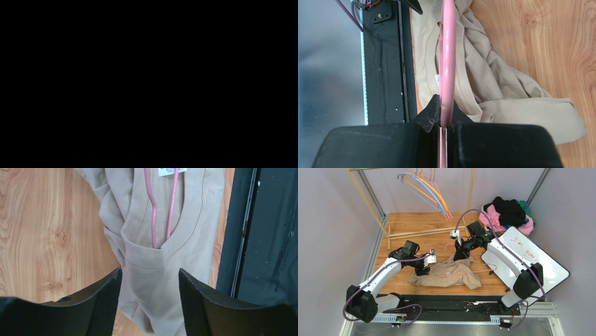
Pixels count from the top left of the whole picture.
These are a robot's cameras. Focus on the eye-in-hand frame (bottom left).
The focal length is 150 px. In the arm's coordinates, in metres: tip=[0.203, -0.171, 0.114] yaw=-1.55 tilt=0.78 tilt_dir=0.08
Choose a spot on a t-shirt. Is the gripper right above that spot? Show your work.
T-shirt: pixel (195, 238)
Where the gripper would land: (150, 271)
Error right in the image ≈ 0.054 m
Error up in the image ≈ 0.034 m
Image right, in the arm's axes = (cos(yaw), sin(yaw)) = (cos(-1.55), sin(-1.55)) = (0.021, -1.000)
Image up, in the arm's axes = (-sin(yaw), cos(yaw)) = (1.000, 0.021)
Move = error right · image right + error up · image up = 0.054 · (0.021, -1.000) + 0.034 · (1.000, 0.021) = (0.035, -0.053) m
New position = tip + move = (0.203, -0.171) + (0.035, -0.053) = (0.238, -0.224) m
Length of the move = √(0.035² + (-0.053)²) = 0.064 m
Lined up (within 0.02 m)? 0.064 ≥ 0.02, so no
